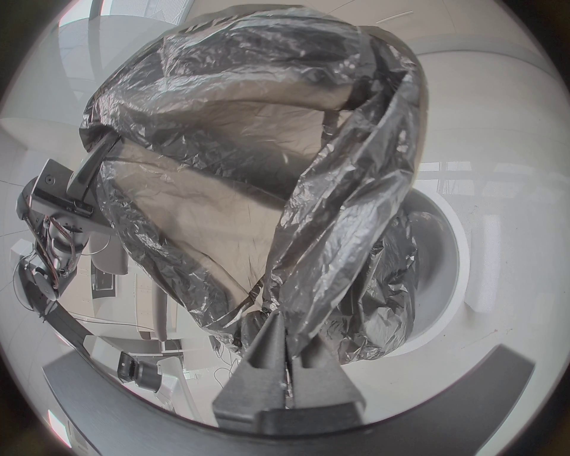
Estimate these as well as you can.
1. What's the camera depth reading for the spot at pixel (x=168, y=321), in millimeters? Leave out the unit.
326
